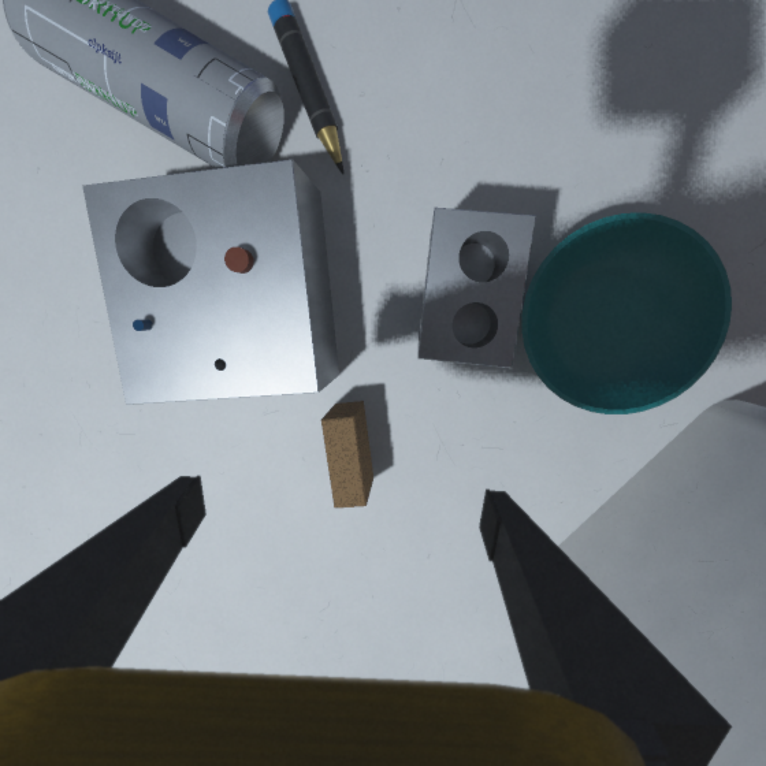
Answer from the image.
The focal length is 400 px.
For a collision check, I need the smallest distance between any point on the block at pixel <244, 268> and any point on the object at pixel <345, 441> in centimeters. 1.9 cm.
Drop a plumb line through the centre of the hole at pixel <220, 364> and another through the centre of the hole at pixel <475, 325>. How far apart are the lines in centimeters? 13.3 cm.
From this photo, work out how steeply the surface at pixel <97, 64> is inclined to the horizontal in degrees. 31 deg.
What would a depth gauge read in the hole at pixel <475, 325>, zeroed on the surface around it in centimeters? 2.1 cm.
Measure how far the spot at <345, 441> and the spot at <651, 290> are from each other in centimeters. 20.1 cm.
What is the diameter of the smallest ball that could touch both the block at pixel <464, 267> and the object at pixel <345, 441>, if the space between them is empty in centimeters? 5.2 cm.
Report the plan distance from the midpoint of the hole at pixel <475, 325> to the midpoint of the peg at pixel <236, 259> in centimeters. 12.0 cm.
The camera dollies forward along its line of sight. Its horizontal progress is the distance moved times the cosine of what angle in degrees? 78 deg.
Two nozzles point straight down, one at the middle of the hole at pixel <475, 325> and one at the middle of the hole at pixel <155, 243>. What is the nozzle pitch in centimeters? 16.6 cm.
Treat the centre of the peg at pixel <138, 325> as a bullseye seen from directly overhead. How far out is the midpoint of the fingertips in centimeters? 13.2 cm.
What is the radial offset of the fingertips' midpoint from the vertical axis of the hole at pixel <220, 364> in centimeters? 8.8 cm.
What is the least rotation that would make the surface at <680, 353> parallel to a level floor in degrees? 54 deg.
